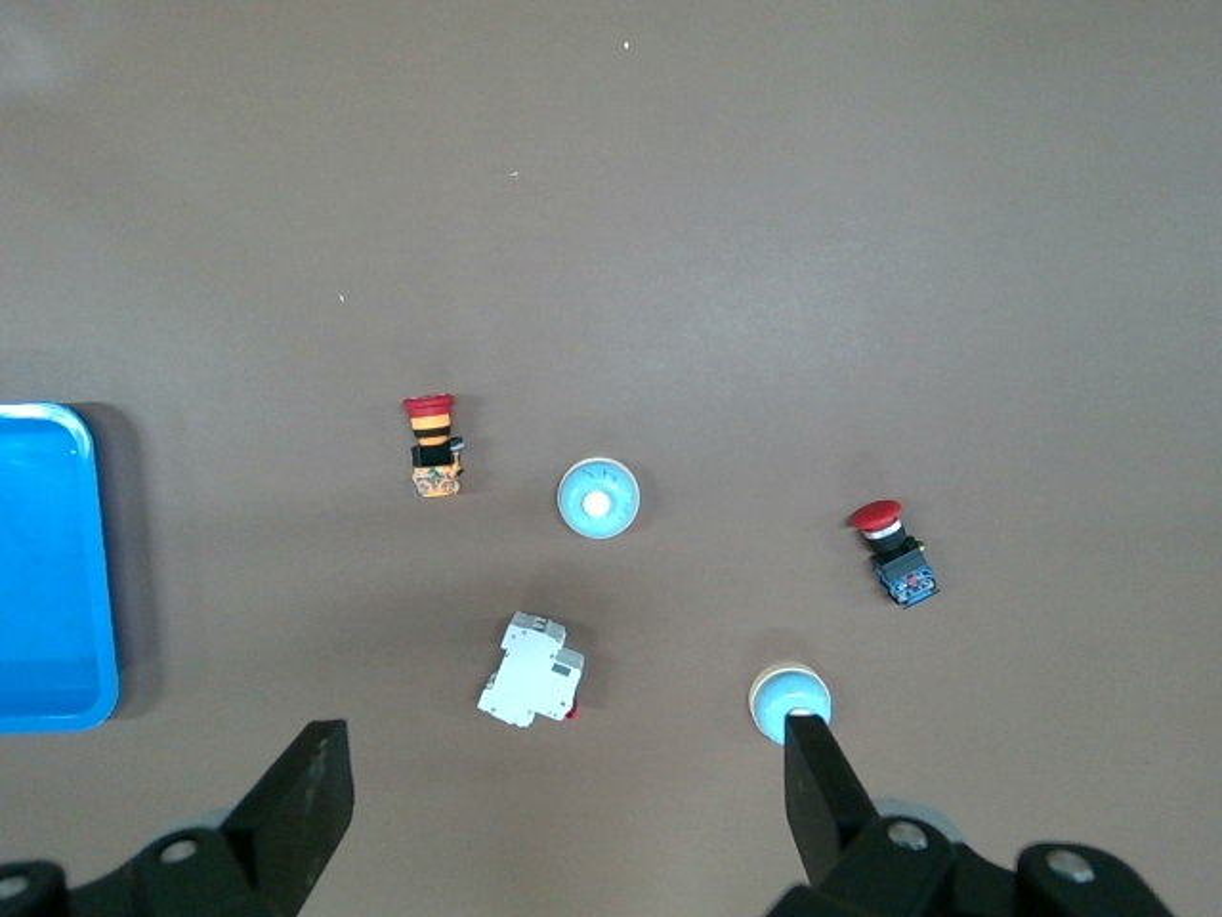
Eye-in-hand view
Suppose the red-capped button at pixel (881, 514) gets bumped rightward in the photo. Does that move it toward the centre?
Answer: no
Is it untrue that the white circuit breaker is not right of the red-capped button at pixel (881, 514)?
Answer: no
If y counts upward from the bottom of the image, does max(y of the white circuit breaker, y of the red-capped button at pixel (881, 514)) equal the y of the white circuit breaker?
Answer: no
